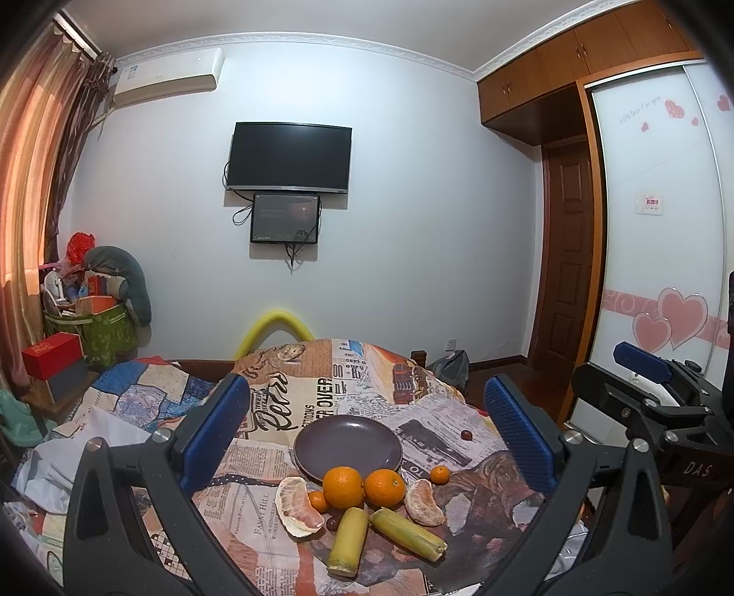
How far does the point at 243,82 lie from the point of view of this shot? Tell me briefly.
That's 1.33 m.
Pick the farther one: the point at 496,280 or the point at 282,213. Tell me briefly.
My answer is the point at 496,280.
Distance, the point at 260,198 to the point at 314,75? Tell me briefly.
Just about 0.96 m.
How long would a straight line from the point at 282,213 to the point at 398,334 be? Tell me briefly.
Around 1.11 m.
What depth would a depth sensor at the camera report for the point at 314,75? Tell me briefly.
Depth: 1.45 m.
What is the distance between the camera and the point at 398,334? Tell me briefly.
Estimated at 1.95 m.
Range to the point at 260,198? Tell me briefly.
I'd say 1.46 m.
